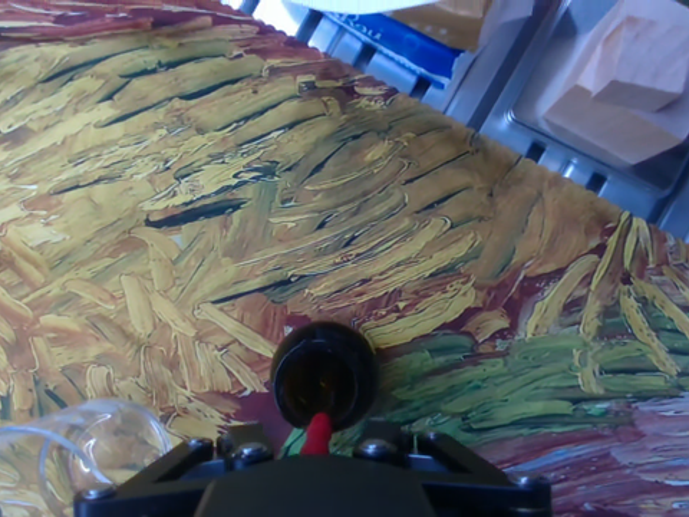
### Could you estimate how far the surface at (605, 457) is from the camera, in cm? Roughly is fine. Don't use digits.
thirty-eight centimetres

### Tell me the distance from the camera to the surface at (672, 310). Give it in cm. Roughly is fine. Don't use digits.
thirty-nine centimetres

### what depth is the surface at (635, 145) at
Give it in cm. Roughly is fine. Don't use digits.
thirty-five centimetres

